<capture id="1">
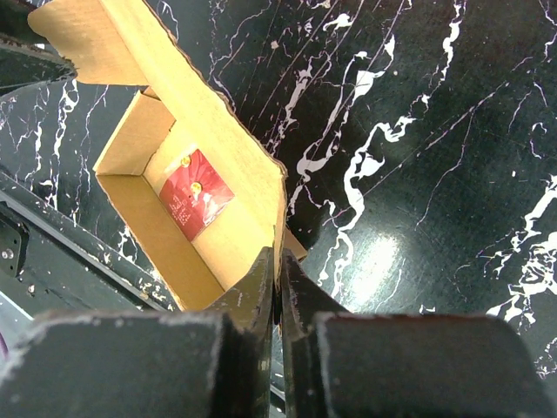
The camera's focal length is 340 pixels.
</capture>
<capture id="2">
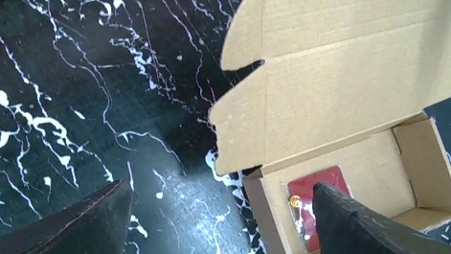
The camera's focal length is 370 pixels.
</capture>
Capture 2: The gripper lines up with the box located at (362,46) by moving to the right.
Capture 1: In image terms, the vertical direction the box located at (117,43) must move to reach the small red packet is down.
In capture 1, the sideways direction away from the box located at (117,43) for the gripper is right.
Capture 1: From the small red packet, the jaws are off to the right as seen in the photo.
